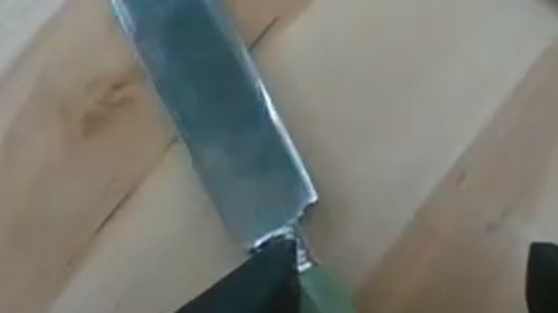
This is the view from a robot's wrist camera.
does the blade located at (183, 54) exceed 20 cm in distance from the camera
Answer yes or no. -> no
How far is the point at (84, 312) located from the blade located at (183, 54)? Round it. -> 5 cm
Depth check: is the point at (244, 278) in front of the point at (84, 312) from the camera's point of view? Answer yes or no. -> yes
